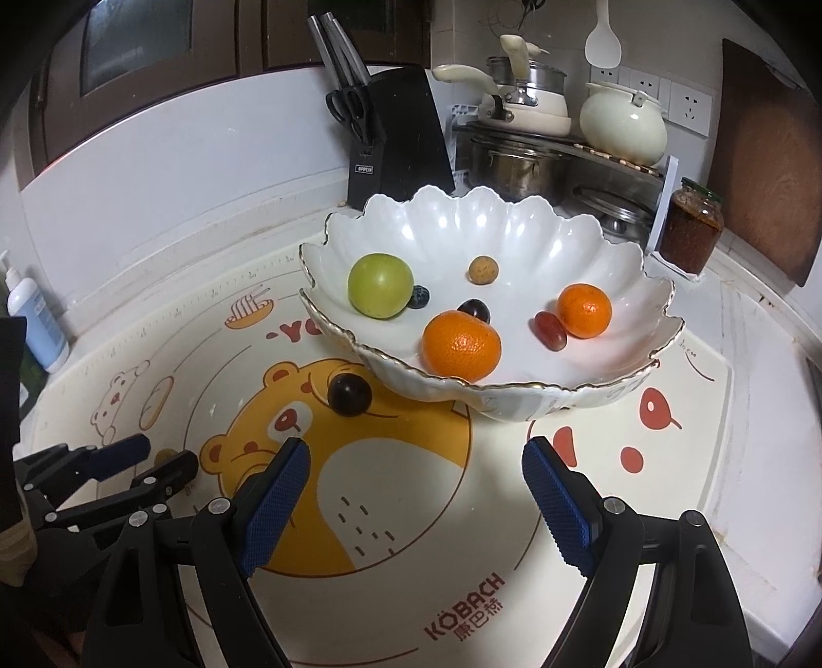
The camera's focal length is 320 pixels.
Q: To grasp the plum, what opening width is needed?
A: about 2.7 cm
Q: What gripper opening do I need for the green apple?
A: about 4.9 cm
Q: How far does the black knife block lie from the point of view of this shot?
A: about 36.5 cm
Q: Is the bowl or the tan fruit the nearer one?
A: the tan fruit
Q: From the camera, how far is the green apple?
A: about 21.7 cm
Q: Tell me the distance from the viewpoint to the plum.
A: about 18.3 cm
